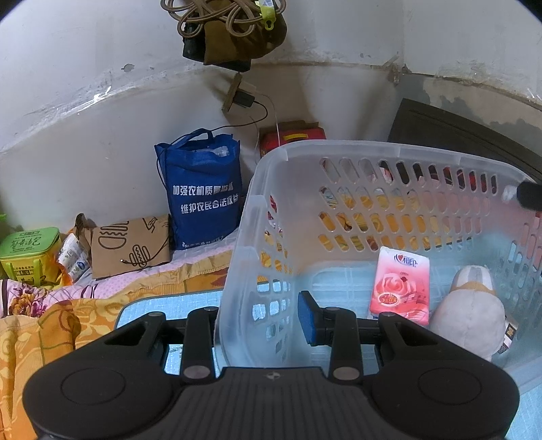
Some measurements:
Input: Point (210, 33) and the basket at (356, 152): distance?
Output: It's about 54.1 cm.
Input: If I drew a straight line from point (460, 197) to point (132, 111), how long would it be?
Output: 85.2 cm
Input: Which of point (460, 197) and point (116, 61) is at the greater distance from the camera?
Output: Point (116, 61), by depth.
Input: How far back from the lens is the basket at (356, 152)?
Output: Roughly 18.1 cm from the viewpoint.
Input: Please tell me the depth of point (112, 52) as seen from the camera.
Output: 49.5 cm, roughly.
Input: If I drew a straight line from point (88, 301) to point (116, 61), how long would it be?
Output: Roughly 72.7 cm in a straight line.
Input: So how far is point (85, 86) from point (112, 52)?
Output: They're about 13.4 cm apart.
Input: please estimate depth for point (85, 86)
Output: Maybe 51.4 cm.
